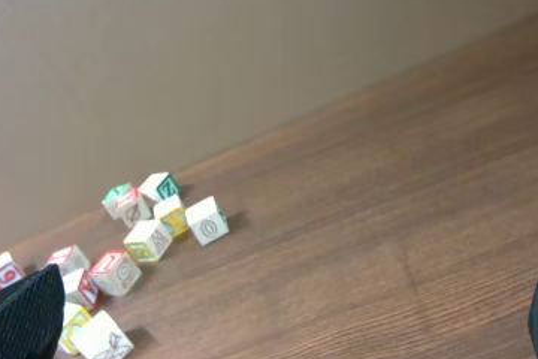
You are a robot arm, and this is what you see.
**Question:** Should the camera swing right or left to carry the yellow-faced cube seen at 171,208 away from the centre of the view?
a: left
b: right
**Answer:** b

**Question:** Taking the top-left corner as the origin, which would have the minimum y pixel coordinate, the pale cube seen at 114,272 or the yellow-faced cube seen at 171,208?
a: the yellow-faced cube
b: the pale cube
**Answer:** a

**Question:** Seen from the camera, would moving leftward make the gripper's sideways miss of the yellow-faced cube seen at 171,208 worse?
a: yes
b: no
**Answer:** b

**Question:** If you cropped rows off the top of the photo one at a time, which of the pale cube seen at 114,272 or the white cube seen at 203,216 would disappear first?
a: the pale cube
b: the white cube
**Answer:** b

